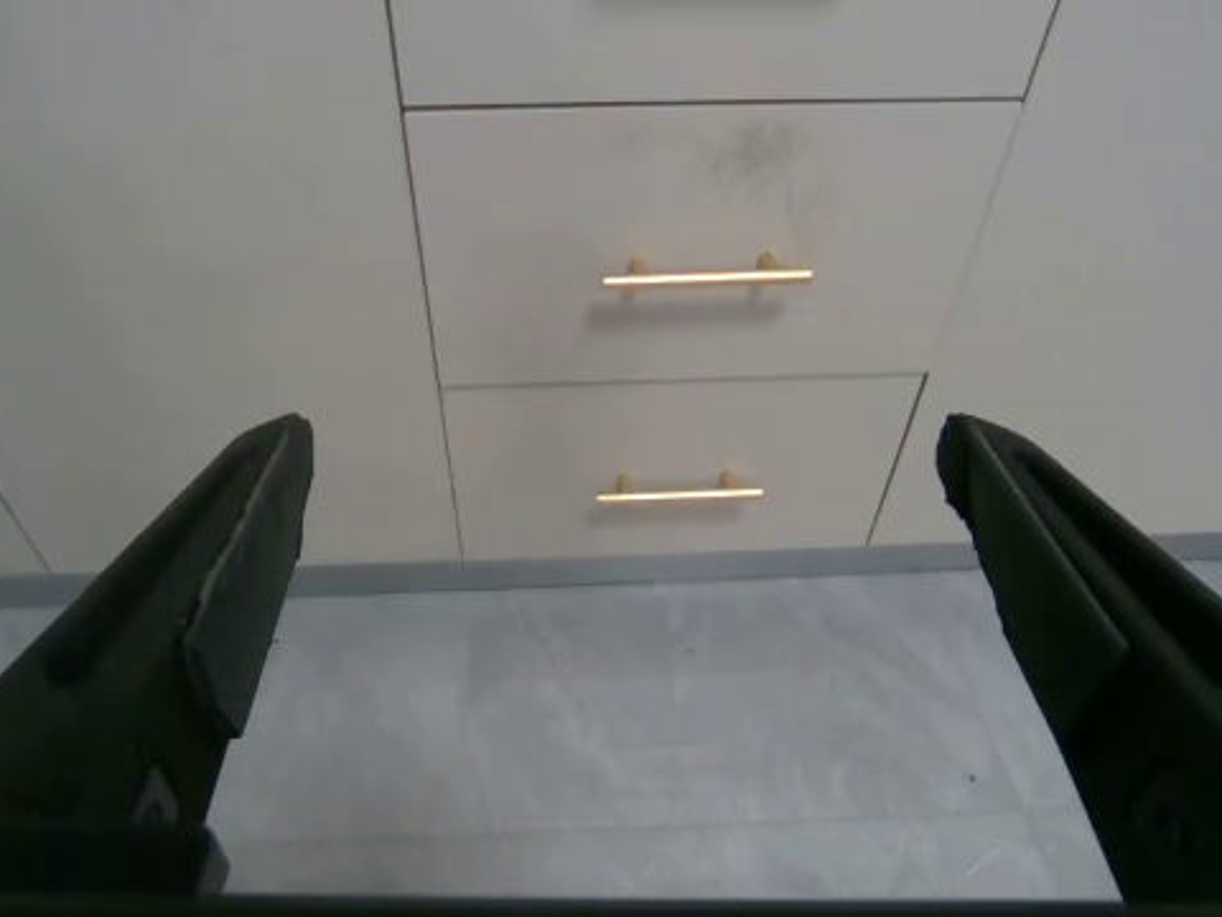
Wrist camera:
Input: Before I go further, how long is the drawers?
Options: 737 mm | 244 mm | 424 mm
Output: 424 mm
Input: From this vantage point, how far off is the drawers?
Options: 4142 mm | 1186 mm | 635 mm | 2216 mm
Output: 635 mm
